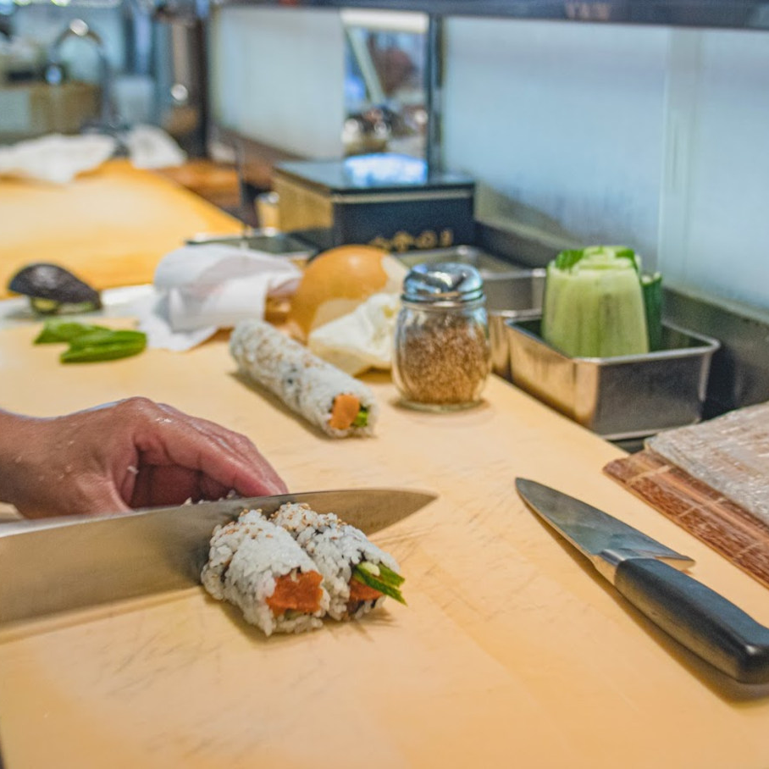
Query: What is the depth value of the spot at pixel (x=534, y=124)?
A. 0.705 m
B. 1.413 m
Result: B
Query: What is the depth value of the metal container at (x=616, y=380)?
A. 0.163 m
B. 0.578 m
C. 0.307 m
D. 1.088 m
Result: D
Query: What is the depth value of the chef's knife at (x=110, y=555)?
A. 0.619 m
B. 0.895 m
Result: B
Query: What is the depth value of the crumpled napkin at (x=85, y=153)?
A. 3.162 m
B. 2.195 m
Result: B
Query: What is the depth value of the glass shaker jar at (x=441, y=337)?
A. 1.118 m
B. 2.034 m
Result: A
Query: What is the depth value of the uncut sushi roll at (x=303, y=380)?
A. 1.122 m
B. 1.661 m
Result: A
